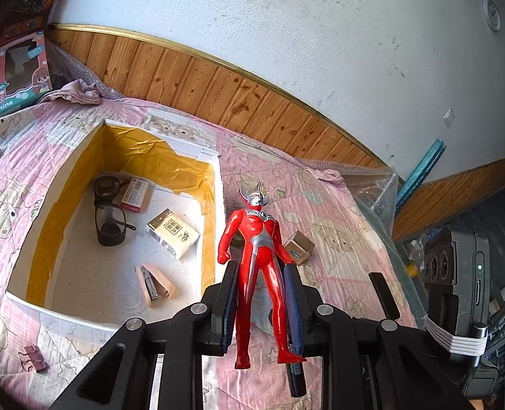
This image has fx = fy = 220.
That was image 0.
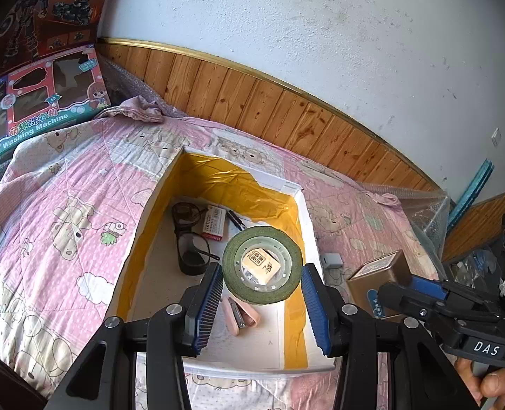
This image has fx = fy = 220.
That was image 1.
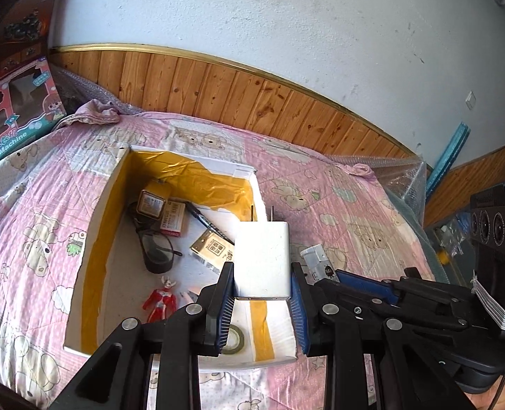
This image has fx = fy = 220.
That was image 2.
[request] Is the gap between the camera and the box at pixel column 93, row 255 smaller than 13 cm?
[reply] Nope.
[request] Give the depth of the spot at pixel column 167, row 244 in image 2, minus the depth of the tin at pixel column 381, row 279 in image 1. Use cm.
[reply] 20.1 cm.
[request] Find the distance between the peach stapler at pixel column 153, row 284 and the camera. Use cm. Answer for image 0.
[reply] Approx. 26.1 cm.
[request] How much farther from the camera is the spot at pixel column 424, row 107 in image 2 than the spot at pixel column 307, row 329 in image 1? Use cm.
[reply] 41.5 cm.
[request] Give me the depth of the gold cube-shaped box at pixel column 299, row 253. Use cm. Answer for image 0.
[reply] Approx. 43.9 cm.
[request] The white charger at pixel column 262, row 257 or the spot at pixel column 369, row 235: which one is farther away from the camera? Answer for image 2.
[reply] The spot at pixel column 369, row 235.
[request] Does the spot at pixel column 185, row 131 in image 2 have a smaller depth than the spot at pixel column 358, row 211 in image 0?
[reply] Yep.
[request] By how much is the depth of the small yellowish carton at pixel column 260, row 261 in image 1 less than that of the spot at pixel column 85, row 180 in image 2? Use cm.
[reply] 23.6 cm.
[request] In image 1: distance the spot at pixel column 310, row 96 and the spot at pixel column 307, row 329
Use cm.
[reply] Approx. 64.7 cm.
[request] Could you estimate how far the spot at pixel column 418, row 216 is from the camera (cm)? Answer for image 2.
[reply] Approx. 88.0 cm.
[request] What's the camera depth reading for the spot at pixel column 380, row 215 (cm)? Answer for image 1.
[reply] Approx. 74.1 cm.
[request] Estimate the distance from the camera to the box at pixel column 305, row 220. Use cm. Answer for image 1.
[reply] Approx. 33.4 cm.
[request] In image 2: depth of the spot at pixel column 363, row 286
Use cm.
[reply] Approx. 14.0 cm.
